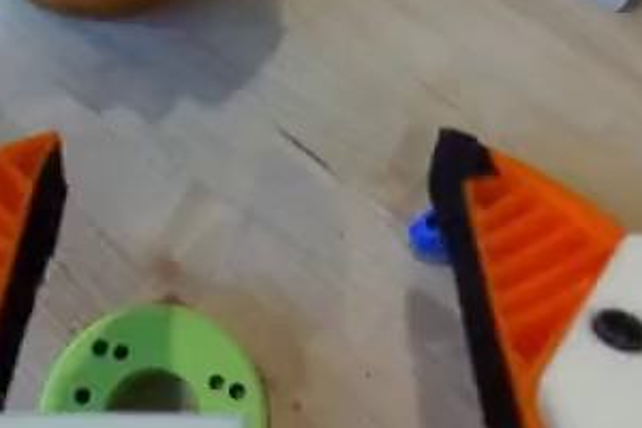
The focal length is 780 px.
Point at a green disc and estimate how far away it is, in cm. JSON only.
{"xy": [150, 349], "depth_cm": 30.8}
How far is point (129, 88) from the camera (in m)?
0.384
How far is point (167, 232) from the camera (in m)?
0.353
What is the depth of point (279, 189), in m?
0.361
